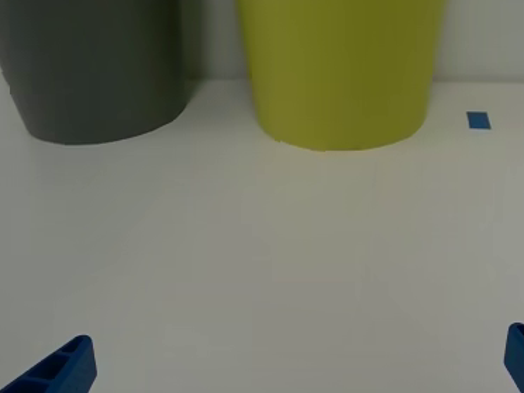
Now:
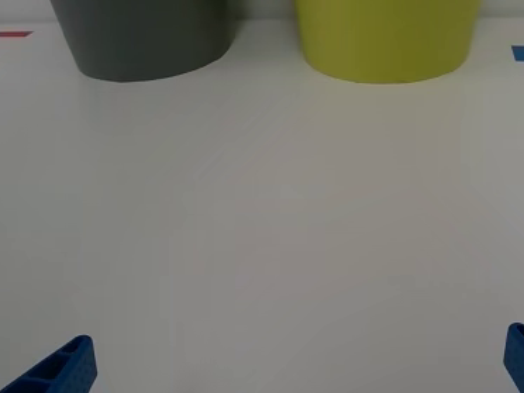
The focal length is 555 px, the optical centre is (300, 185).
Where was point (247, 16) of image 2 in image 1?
[202, 76]
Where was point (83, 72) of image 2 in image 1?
[32, 133]
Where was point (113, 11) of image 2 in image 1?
[62, 74]
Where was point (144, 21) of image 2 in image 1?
[95, 84]
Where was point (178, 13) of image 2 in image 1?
[130, 76]
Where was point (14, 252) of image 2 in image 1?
out of view
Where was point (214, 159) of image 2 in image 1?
[158, 231]
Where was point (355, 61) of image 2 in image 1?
[309, 127]
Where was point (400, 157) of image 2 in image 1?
[351, 229]
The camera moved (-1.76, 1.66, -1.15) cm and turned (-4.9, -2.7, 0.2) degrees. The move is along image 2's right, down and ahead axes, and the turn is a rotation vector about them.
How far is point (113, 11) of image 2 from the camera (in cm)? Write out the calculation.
In image 1: (62, 74)
Lens distortion: small
With the camera's turn undone = (62, 74) rotated by (4.9, 2.7, -0.2) degrees = (87, 27)
Disparity in x = 87 − 113 = -26 px
Pixels from centre = 87 − 300 = -213 px
Depth = (focal length × move right − pixels from centre × move ahead) / disparity = (555 × (-1.76) − (-213) × (-1.15)) / (-26) = (-976.8 − 244.95) / (-26) = -1221.75 / (-26) = 47.0 cm
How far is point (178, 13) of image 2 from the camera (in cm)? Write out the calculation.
In image 1: (130, 76)
Lens distortion: small
With the camera's turn undone = (130, 76) rotated by (4.9, 2.7, -0.2) degrees = (155, 28)
Disparity in x = 155 − 178 = -23 px
Pixels from centre = 155 − 300 = -145 px
Depth = (focal length × move right − pixels from centre × move ahead) / disparity = (555 × (-1.76) − (-145) × (-1.15)) / (-23) = (-976.8 − 166.75) / (-23) = -1143.55 / (-23) = 49.7 cm
